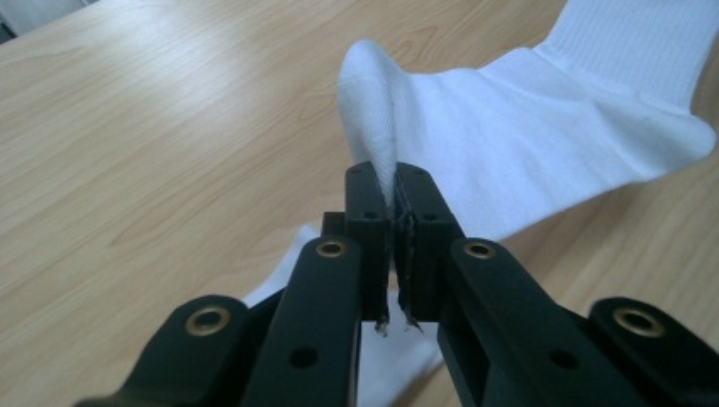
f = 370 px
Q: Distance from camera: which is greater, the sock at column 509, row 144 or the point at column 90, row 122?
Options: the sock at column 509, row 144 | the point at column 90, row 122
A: the point at column 90, row 122
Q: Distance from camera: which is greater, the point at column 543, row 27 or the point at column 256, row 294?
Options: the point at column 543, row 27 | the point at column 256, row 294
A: the point at column 543, row 27
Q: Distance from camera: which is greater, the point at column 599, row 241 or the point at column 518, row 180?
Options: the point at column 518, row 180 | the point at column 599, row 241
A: the point at column 599, row 241
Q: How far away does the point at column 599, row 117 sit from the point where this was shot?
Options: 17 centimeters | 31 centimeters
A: 17 centimeters
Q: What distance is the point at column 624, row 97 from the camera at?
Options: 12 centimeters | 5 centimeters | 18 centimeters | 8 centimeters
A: 18 centimeters
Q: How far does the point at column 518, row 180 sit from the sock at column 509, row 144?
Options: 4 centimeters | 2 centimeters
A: 2 centimeters
